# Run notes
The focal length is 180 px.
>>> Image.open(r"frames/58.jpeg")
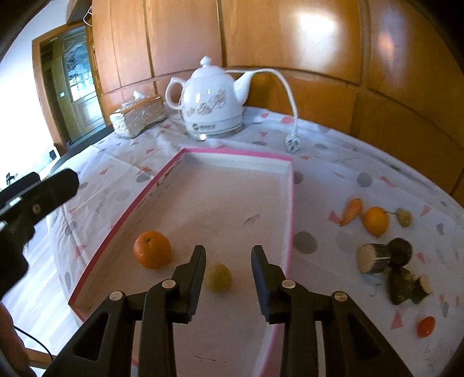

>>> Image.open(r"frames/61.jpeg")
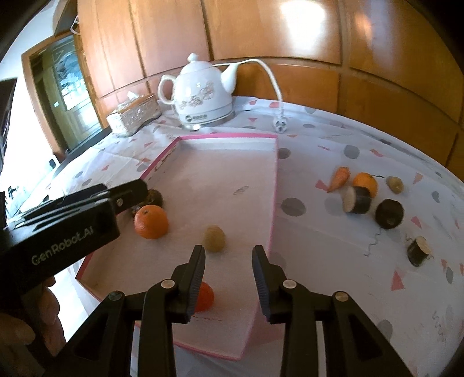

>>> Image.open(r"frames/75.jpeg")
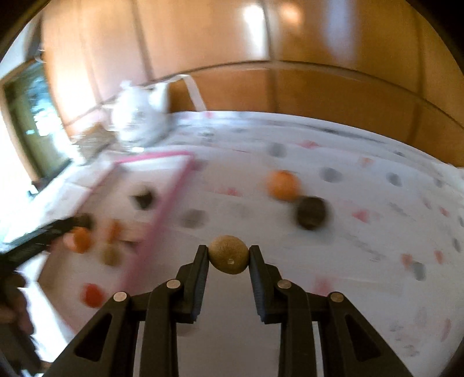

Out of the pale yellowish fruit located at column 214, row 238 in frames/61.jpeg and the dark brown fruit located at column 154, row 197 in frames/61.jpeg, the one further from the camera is the dark brown fruit.
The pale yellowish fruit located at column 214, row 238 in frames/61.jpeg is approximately 2.1 cm in width.
